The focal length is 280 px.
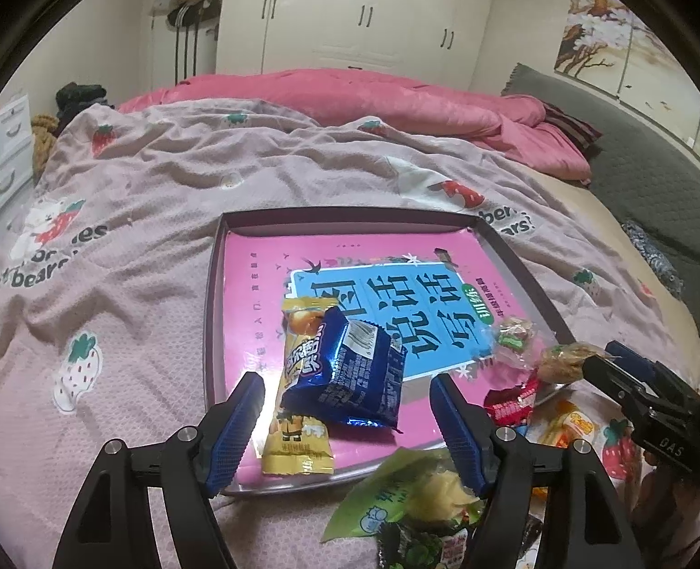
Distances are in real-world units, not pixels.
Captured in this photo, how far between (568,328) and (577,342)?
6.1 centimetres

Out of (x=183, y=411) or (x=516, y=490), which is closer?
(x=516, y=490)

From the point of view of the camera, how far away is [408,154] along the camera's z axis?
17.36 inches

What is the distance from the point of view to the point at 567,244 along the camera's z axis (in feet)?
1.163

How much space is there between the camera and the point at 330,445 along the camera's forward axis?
0.147 m

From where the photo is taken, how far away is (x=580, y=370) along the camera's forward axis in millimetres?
158

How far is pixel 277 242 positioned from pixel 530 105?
1668 mm

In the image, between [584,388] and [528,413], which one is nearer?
[528,413]

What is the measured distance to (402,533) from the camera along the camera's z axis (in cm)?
10.3

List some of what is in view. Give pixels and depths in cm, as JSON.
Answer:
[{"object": "yellow packet", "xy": [297, 414], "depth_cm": 13.9}, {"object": "blue packet", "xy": [350, 371], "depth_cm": 14.6}, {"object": "strawberry-print bedspread", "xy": [127, 245], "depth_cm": 21.1}, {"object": "shallow dark tray", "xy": [213, 309], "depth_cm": 17.8}, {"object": "green packet", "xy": [401, 492], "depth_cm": 12.0}]

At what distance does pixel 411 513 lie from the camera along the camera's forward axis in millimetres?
111

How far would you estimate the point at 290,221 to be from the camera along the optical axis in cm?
26.8

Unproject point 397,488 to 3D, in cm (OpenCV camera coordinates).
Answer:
(2.5, 10.9, 12.1)

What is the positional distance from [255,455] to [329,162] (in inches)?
14.72

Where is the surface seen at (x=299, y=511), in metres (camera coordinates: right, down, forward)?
(-0.028, 0.124, 0.116)

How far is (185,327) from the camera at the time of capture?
183 mm

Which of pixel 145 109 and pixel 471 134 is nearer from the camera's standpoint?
pixel 145 109

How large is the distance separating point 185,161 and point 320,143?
231 millimetres
